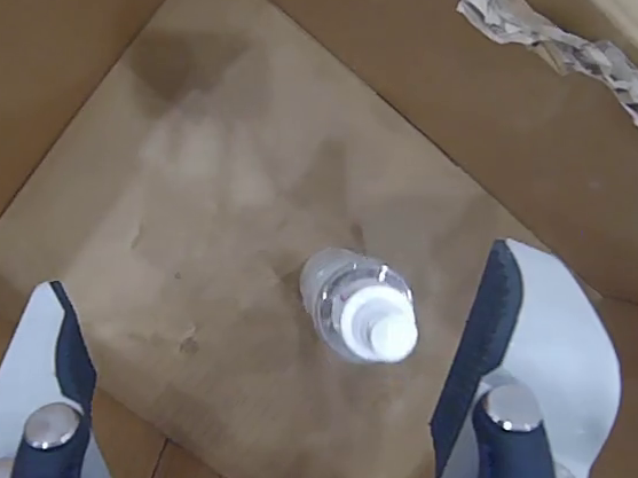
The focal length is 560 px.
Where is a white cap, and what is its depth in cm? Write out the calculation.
Position in the image: (376, 322)
Endpoints: (377, 283), (377, 361)
Span in pixels = 361 - 283 = 78 px
Physical span ≈ 2.6 cm
Depth = focal length · physical span / span in pixels = 560 · 2.6 / 78 = 18.7 cm
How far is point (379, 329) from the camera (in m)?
0.182
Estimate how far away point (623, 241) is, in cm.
23.4
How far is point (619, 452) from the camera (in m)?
0.243
